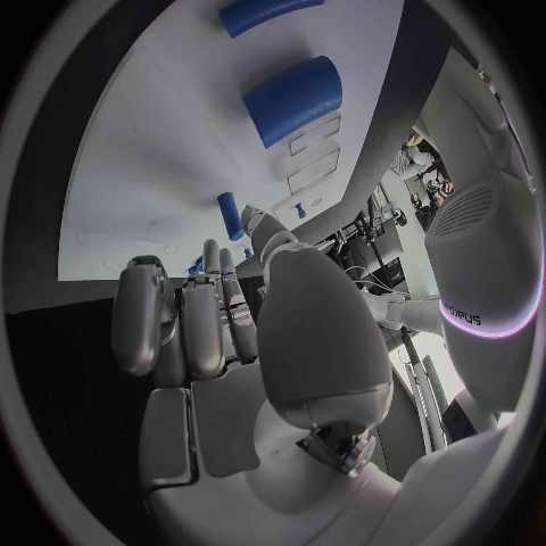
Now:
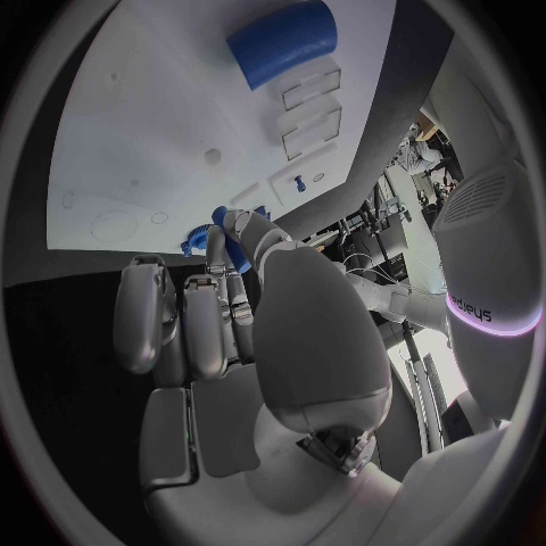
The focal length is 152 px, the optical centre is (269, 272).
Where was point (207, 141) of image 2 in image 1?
[219, 183]
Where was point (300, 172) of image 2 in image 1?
[301, 200]
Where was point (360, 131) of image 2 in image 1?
[355, 159]
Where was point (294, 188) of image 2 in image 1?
[294, 213]
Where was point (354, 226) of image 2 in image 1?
[349, 235]
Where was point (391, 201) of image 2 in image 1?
[385, 208]
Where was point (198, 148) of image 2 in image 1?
[211, 190]
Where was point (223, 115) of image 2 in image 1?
[235, 161]
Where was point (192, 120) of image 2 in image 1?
[207, 166]
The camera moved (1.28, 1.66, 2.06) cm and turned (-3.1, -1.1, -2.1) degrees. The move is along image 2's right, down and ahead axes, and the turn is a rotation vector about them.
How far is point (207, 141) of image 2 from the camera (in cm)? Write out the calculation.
In image 1: (219, 183)
Lens distortion: too large to triangulate
Estimated depth: about 11.5 cm
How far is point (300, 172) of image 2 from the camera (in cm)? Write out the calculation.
In image 1: (301, 200)
Lens distortion: too large to triangulate
Estimated depth: about 21.2 cm
